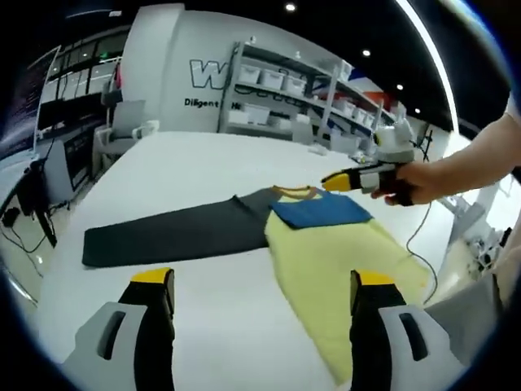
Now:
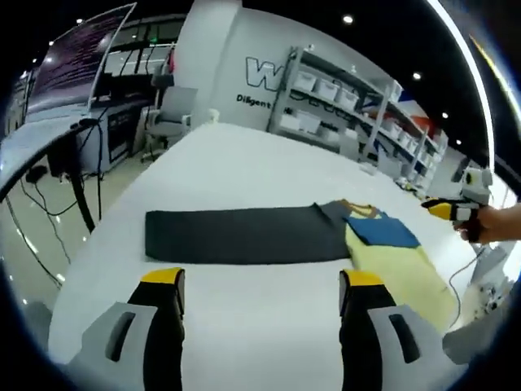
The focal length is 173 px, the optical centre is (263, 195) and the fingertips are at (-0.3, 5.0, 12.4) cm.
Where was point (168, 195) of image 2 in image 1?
[108, 211]
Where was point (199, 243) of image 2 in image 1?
[124, 249]
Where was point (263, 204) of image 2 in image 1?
[191, 204]
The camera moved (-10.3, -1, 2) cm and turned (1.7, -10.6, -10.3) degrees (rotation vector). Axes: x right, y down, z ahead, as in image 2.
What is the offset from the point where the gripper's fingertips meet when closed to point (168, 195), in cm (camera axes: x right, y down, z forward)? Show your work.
In image 1: (108, 211)
Lens distortion: too large to triangulate
Estimated depth: about 26.4 cm
Right of the camera: about -16.2 cm
Down from the camera: about 0.1 cm
From the fingertips = (right, down, depth) - fingertips = (-16.2, 0.1, 26.4) - (-0.3, 5.0, 12.4) = (-15.9, -4.9, 14.0) cm
If I closed now, would that point be between the fingertips? no
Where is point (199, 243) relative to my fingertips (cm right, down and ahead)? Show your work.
In image 1: (124, 249)
Lens distortion: too large to triangulate
Estimated depth: about 20.5 cm
Right of the camera: about -8.2 cm
Down from the camera: about 6.1 cm
From the fingertips = (right, down, depth) - fingertips = (-8.2, 6.1, 20.5) - (-0.3, 5.0, 12.4) = (-7.9, 1.1, 8.1) cm
If I closed now, would that point be between the fingertips? no
